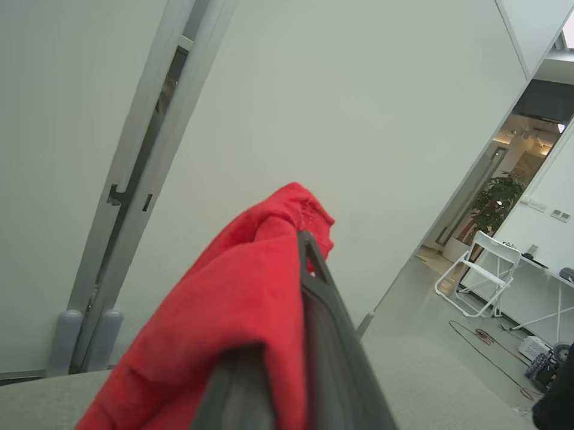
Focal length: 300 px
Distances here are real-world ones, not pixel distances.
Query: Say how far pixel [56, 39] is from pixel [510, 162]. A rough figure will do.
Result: 4.6 meters.
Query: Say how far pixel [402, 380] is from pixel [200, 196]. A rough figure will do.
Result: 0.6 meters.
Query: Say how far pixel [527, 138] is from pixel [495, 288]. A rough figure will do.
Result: 1.9 meters.
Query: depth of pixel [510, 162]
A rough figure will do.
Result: 3.7 meters.
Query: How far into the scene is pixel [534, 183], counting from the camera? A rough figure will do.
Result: 3.4 meters.
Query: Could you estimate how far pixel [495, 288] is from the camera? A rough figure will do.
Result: 3.2 meters.
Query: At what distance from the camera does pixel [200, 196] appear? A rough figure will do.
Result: 0.6 meters.
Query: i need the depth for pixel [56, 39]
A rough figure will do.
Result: 0.4 meters.
